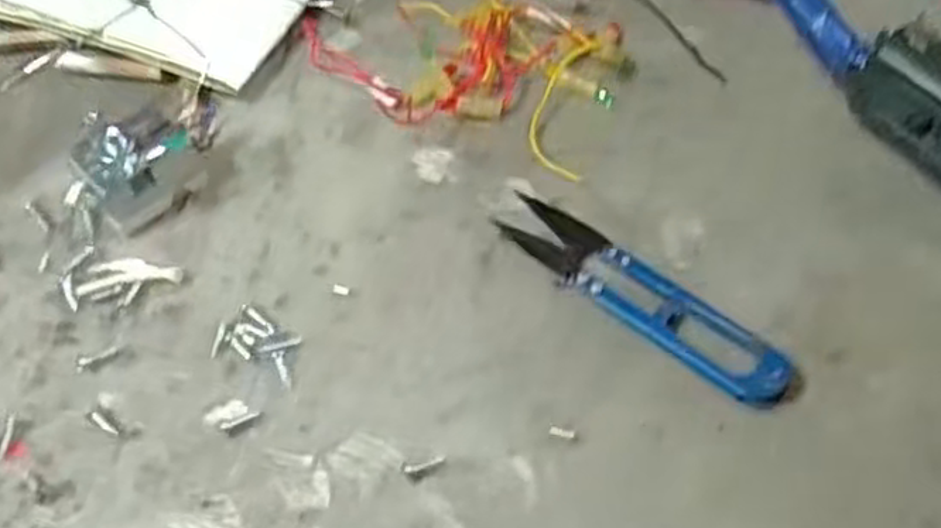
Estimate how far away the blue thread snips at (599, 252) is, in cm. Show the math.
Opposite edges: (516, 195), (796, 383)
Actual size: about 11.5 cm
Apparent size = sqrt((796 - 516)^2 + (383 - 195)^2) = 337 px
Focal length: about 970 px
Depth = focal length * actual size / apparent size = 970 * 11.5 / 337 = 33.1 cm
